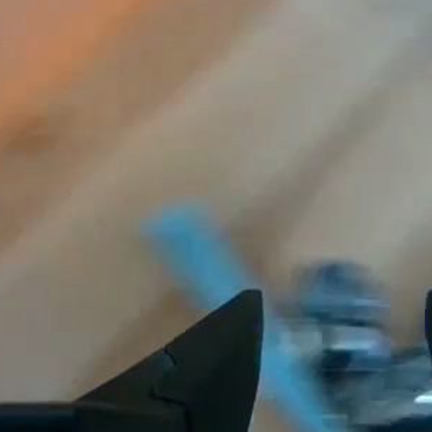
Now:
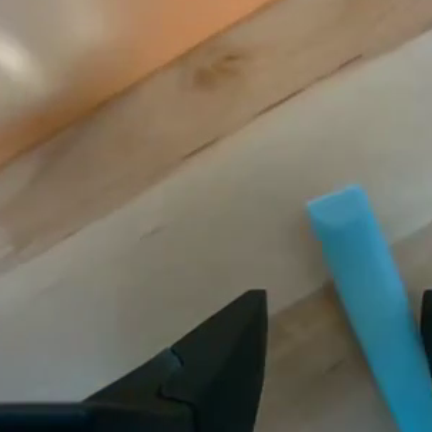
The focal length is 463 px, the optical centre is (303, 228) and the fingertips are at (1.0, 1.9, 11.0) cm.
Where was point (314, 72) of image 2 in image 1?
[122, 123]
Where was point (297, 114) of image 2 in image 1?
[117, 159]
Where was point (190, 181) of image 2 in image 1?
[46, 230]
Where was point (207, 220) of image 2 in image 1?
[70, 256]
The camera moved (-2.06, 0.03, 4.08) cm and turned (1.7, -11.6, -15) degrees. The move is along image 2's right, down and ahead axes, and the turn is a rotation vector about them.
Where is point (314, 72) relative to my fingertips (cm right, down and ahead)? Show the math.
Same point in image 1: (122, 123)
Lens distortion: small
Without the rotation = (122, 123) rotated by (-1.7, 11.6, 15) degrees = (252, 113)
Disparity in x = 252 - 314 = -62 px
Pixels from centre = 252 - 303 = -51 px
Depth = (focal length · move right - pixels from centre · move ahead) / disparity = (463 · (-2.06) - (-51) · 4.08) / (-62) = (-953.78 - (-208.08)) / (-62) = -745.7 / (-62) = 12.0 cm
Right of the camera = (x - centre x) · depth / focal length = (314 - 303) · 12.0 / 463 = 0.3 cm
Down from the camera = (y - centre y) · depth / focal length = (72 - 228) · 12.0 / 463 = -4.0 cm
From the fingertips = (right, down, depth) - fingertips = (0.3, -4.0, 12.0) - (1.0, 1.9, 11.0) = (-0.7, -5.9, 1.0) cm
Between the fingers? no
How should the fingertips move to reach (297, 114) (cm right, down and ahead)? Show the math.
Same point in image 1: (117, 159)
Lens distortion: small
Without the rotation = (117, 159) rotated by (-1.7, 11.6, 15) degrees = (239, 145)
Disparity in x = 239 - 297 = -58 px
Pixels from centre = 239 - 303 = -64 px
Depth = (focal length · move right - pixels from centre · move ahead) / disparity = (463 · (-2.06) - (-64) · 4.08) / (-58) = (-953.78 - (-261.12)) / (-58) = -692.66 / (-58) = 11.9 cm
Right of the camera = (x - centre x) · depth / focal length = (297 - 303) · 11.9 / 463 = -0.2 cm
Down from the camera = (y - centre y) · depth / focal length = (114 - 228) · 11.9 / 463 = -2.9 cm
From the fingertips = (right, down, depth) - fingertips = (-0.2, -2.9, 11.9) - (1.0, 1.9, 11.0) = (-1.2, -4.8, 0.9) cm
Between the fingers? no
